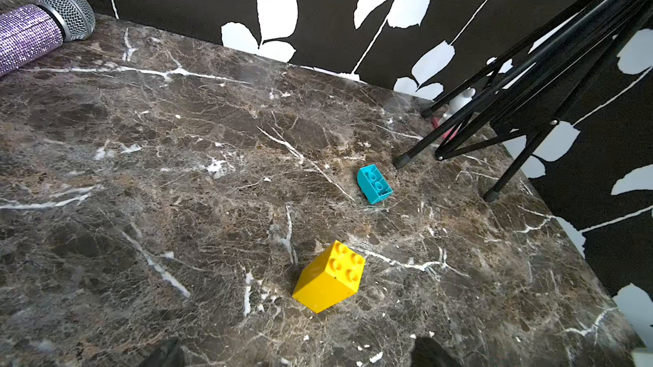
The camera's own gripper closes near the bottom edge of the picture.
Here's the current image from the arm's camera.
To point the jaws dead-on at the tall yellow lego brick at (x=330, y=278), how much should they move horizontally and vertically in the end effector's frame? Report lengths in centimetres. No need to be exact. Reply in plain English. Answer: To center the tall yellow lego brick at (x=330, y=278) on the tool axis, the gripper moves 3 cm right and 7 cm down.
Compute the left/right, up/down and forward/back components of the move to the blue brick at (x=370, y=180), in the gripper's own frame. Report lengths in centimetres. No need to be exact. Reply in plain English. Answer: The TCP reaches the blue brick at (x=370, y=180) after a tool-frame translation of 11 cm right, 6 cm down and 29 cm forward.
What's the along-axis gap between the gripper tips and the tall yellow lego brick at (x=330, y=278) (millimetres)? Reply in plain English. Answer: The forward distance from the fingertips along the gripper's axis to the tall yellow lego brick at (x=330, y=278) is 106 mm.
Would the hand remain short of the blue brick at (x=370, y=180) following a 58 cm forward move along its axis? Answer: No
